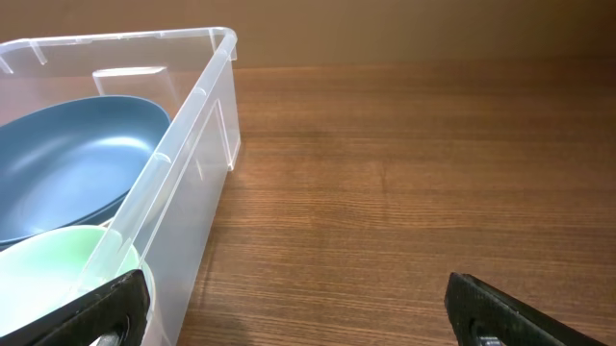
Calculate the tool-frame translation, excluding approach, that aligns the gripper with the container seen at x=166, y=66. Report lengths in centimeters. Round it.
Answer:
Left: 17 cm and up: 3 cm.
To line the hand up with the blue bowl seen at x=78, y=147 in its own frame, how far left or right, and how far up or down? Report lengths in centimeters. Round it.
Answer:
Left: 27 cm and down: 5 cm.
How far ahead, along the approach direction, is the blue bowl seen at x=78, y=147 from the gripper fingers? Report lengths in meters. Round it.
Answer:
0.27 m.
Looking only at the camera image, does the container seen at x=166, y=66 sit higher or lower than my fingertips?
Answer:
Higher.
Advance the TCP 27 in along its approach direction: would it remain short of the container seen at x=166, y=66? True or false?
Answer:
False.
